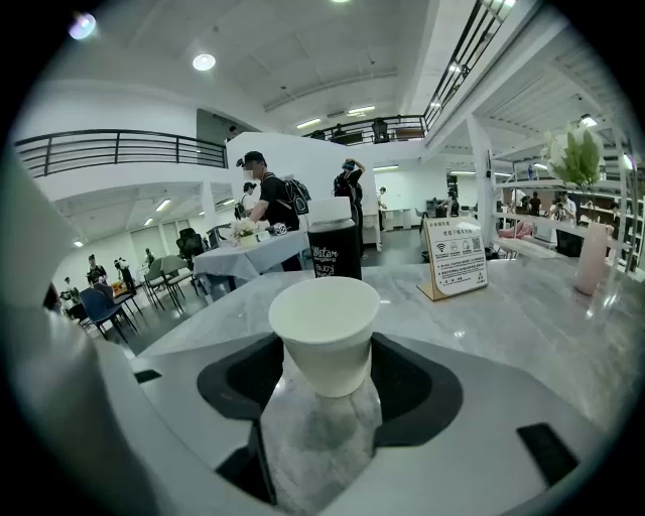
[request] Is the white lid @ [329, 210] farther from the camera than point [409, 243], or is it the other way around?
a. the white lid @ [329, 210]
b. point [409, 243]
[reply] b.
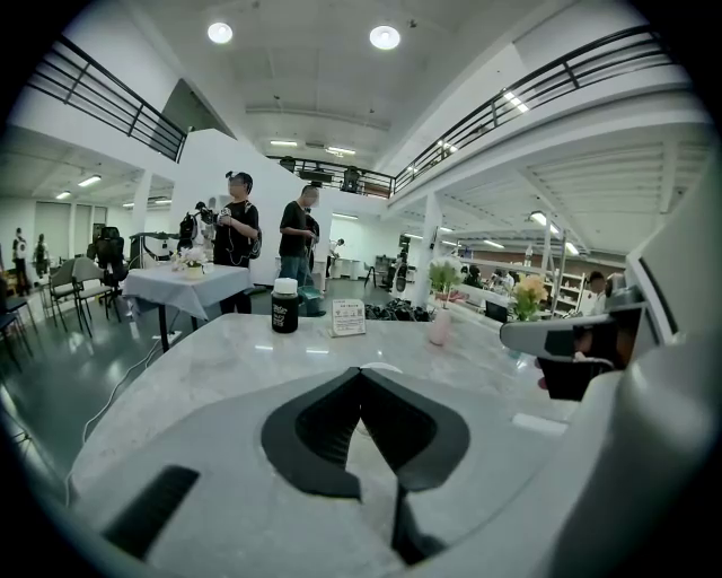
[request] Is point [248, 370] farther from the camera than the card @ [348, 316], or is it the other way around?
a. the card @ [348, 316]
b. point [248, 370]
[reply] a.
